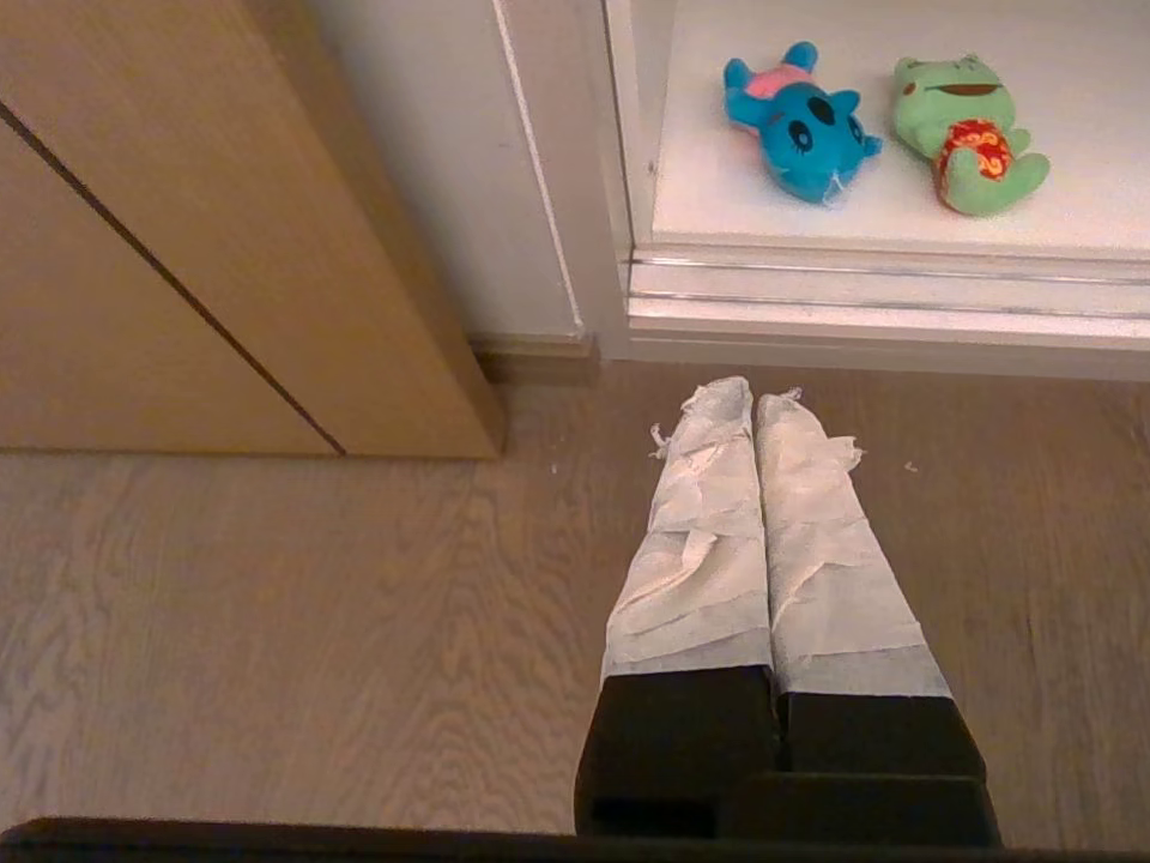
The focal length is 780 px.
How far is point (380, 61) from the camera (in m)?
0.502
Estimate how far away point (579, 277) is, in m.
0.721
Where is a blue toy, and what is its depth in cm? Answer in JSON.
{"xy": [806, 127], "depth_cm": 77.0}
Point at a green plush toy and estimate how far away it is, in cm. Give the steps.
Location: (955, 115)
Endpoints: (921, 61), (1008, 206)
Apparent size = √((1008 - 921)² + (206 - 61)²) = 169 px
Actual size ≈ 17.7 cm
Depth = focal length · actual size / apparent size = 780 · 17.7 / 169 = 81.7 cm
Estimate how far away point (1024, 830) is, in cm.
64.7
